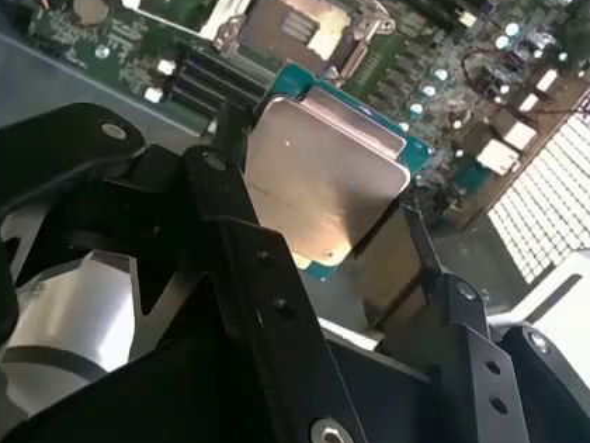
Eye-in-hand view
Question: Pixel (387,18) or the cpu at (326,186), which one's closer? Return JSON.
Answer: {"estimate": "cpu at (326,186)"}

